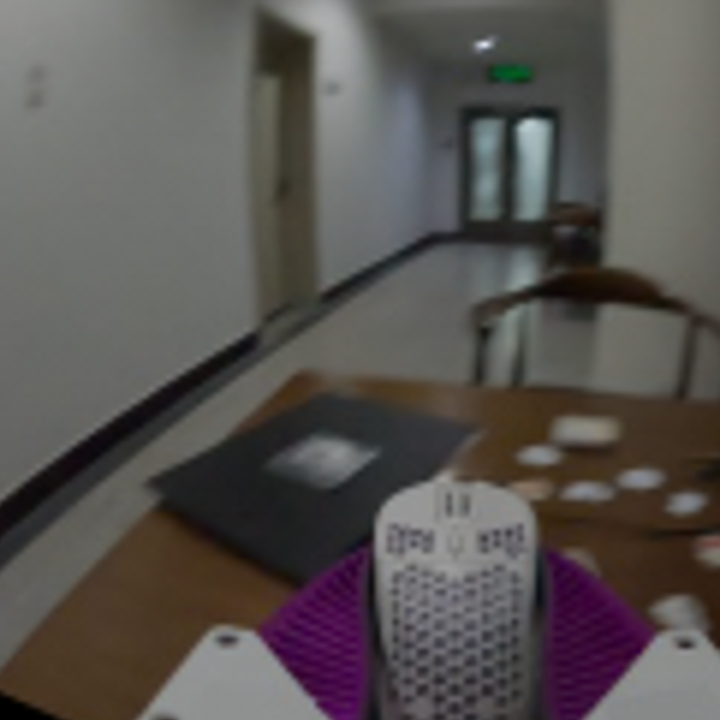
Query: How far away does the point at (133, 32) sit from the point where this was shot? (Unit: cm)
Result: About 175.3 centimetres.
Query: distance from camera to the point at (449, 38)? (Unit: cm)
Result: About 505.2 centimetres.
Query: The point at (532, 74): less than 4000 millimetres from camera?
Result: No.
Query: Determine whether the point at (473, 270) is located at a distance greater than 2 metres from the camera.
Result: Yes.
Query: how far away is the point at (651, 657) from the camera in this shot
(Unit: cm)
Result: About 7.8 centimetres.
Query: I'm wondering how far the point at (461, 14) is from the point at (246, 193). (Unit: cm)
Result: About 297.8 centimetres.
